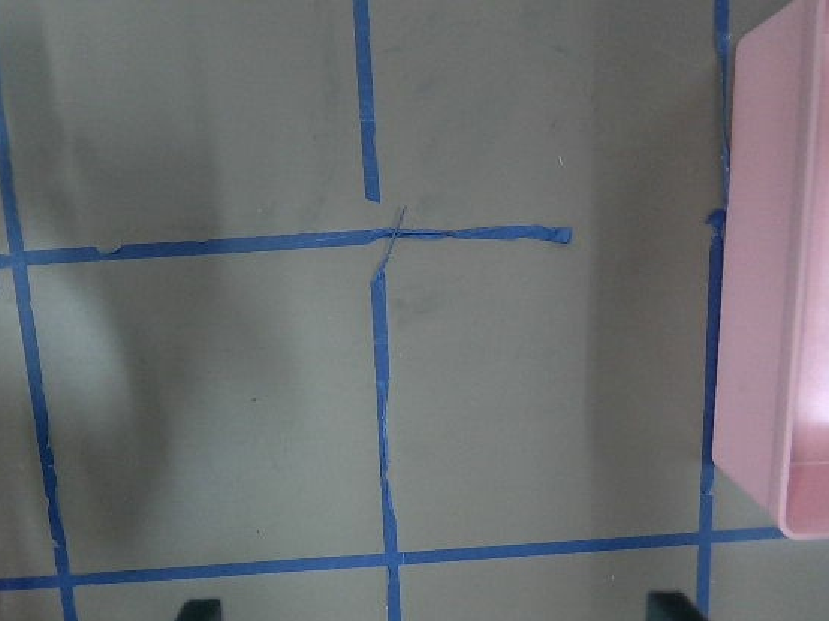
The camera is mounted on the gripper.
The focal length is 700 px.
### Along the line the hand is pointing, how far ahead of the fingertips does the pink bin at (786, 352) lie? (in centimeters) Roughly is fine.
Around 25 centimetres

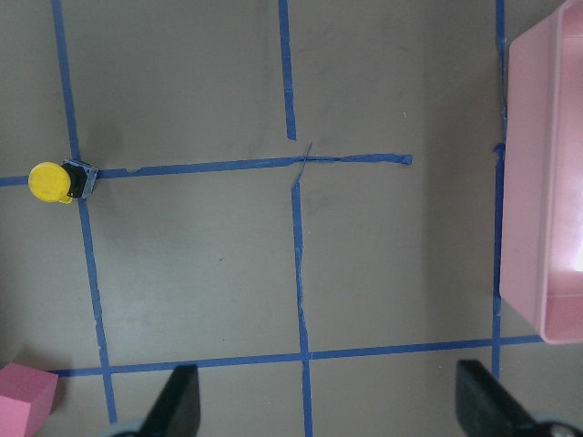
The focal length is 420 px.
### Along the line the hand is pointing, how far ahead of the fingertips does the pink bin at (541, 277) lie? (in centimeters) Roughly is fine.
Around 25 centimetres

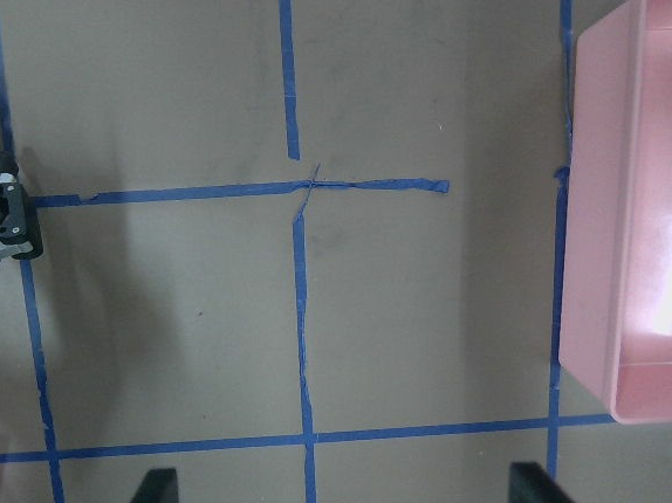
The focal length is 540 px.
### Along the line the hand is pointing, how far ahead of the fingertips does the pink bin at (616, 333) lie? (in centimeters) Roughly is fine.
Around 24 centimetres

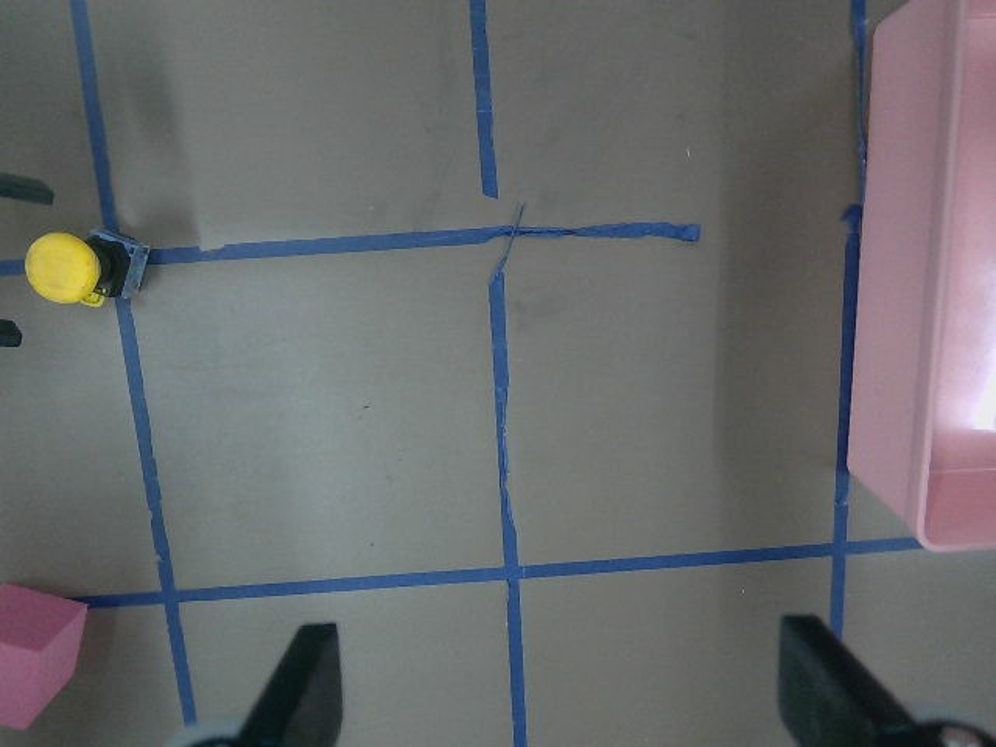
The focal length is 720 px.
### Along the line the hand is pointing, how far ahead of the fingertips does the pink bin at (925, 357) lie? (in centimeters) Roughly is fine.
Around 24 centimetres

